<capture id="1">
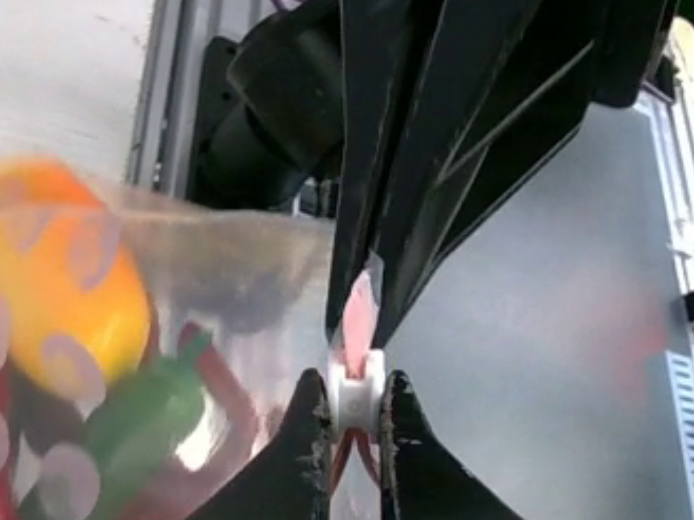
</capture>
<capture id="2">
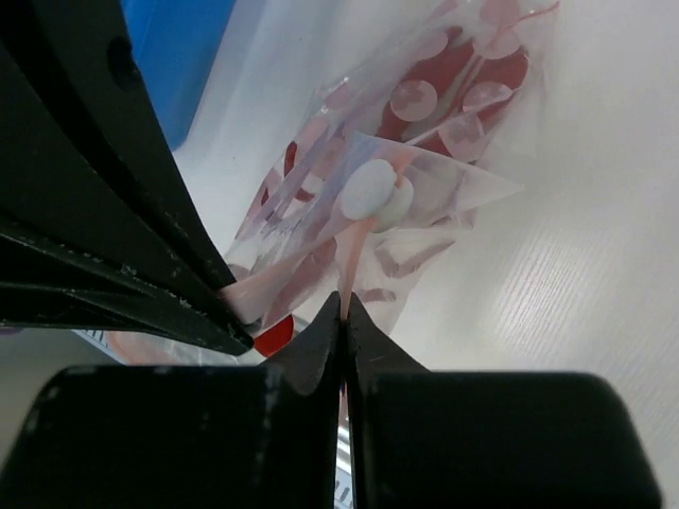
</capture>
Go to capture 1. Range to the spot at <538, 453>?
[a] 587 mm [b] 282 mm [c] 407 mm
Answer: a
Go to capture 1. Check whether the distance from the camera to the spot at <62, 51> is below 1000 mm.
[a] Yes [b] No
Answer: a
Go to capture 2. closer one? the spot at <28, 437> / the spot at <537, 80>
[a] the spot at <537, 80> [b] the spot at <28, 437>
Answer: b
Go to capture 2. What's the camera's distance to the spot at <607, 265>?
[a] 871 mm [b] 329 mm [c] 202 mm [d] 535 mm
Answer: b
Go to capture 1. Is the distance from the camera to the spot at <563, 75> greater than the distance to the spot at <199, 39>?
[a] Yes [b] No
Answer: b
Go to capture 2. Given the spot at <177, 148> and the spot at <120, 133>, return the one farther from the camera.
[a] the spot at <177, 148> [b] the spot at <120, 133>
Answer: a
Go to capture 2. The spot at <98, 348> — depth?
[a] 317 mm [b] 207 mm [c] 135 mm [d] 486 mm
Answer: d
